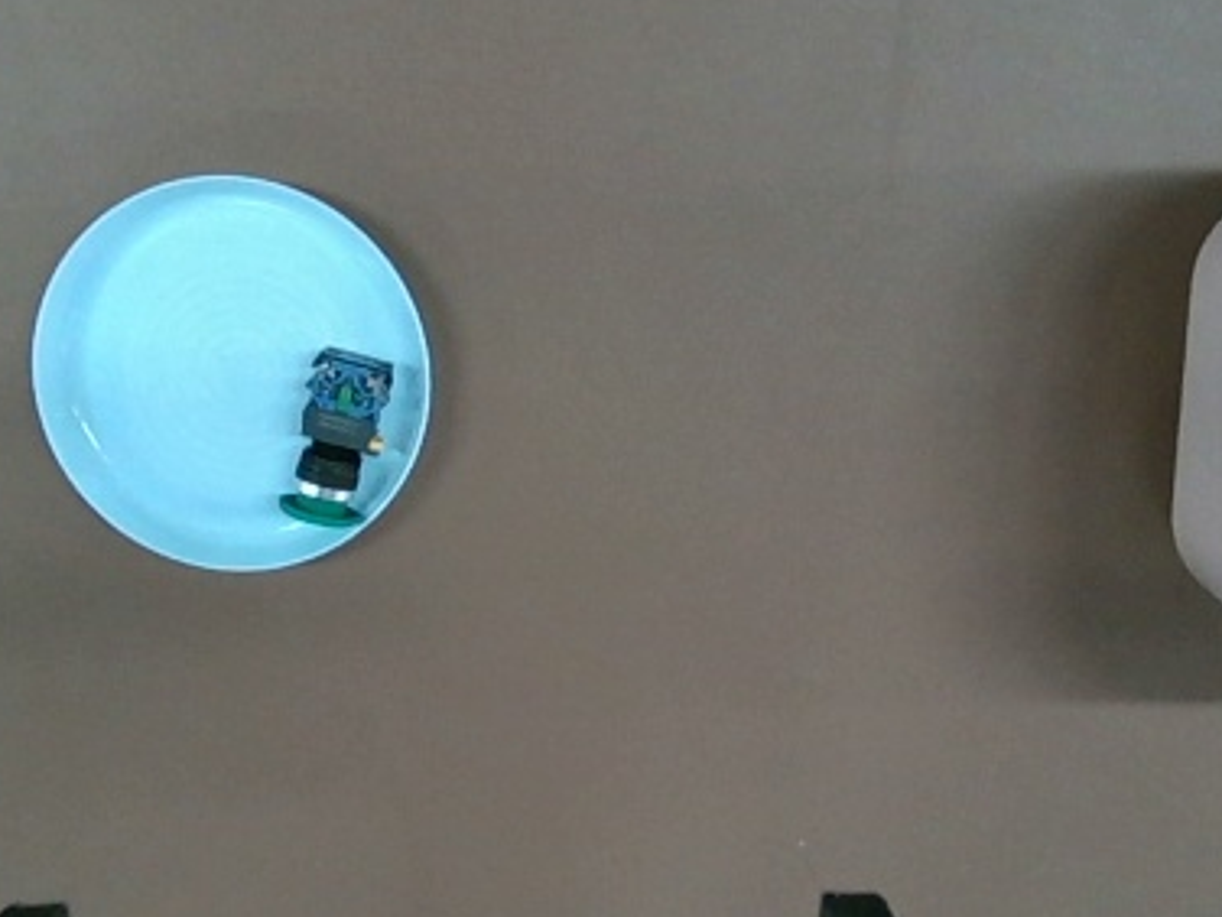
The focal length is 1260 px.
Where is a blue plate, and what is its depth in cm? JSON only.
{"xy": [193, 300], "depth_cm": 58.5}
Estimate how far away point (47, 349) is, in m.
0.582
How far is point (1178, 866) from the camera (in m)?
0.634
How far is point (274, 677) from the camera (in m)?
0.628
